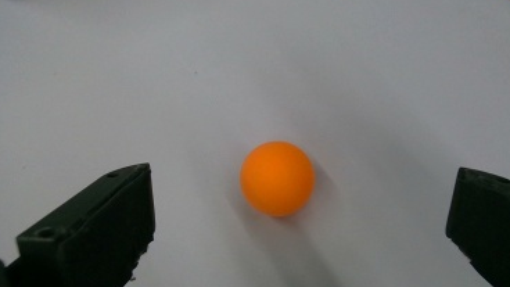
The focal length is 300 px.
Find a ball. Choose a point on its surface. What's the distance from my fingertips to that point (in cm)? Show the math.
Where the fingertips would meet: at (293, 174), depth ≈ 11.2 cm
Ball: at (276, 178), depth ≈ 14.6 cm
Ahead = object depth - fingertip depth = 14.6 - 11.2 = 3.4 cm
Right of the fingertips ≈ -0.5 cm
Down from the fingertips ≈ 0.4 cm
Total distance = √(ahead² + right² + down²) = √(3.4² + (-0.5)² + 0.4²) = 3.5 cm
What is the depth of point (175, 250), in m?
0.17
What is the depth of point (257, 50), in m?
0.22
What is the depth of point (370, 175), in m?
0.18
